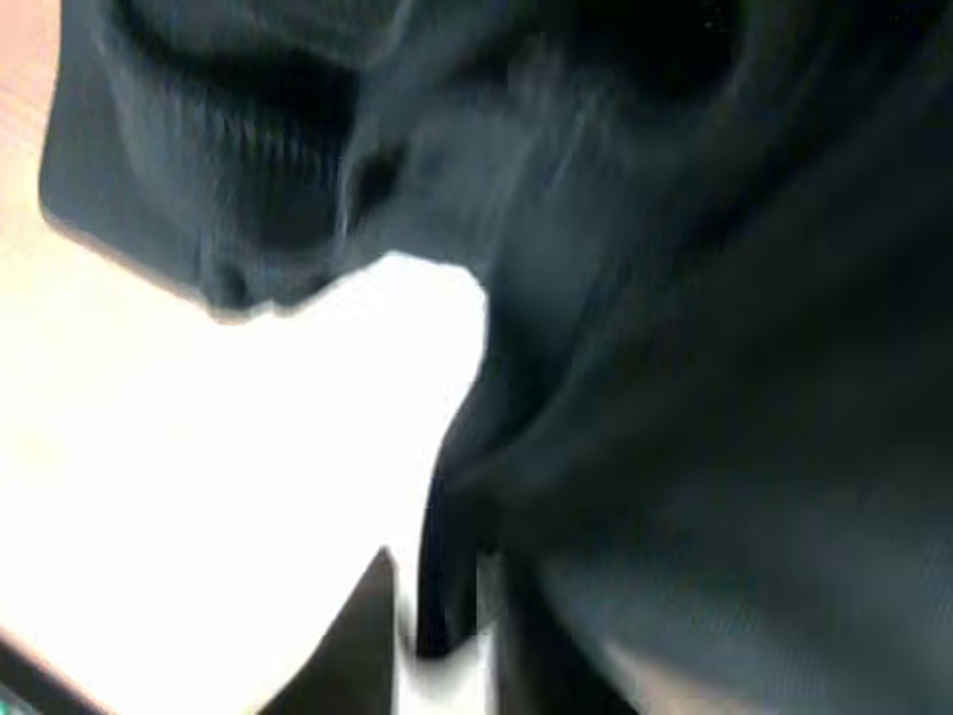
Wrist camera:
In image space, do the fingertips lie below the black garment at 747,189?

Yes

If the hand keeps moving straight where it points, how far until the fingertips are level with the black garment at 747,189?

4.7 centimeters

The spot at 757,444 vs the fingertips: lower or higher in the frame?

Higher

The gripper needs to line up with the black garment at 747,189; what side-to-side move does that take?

Right 5.6 centimeters

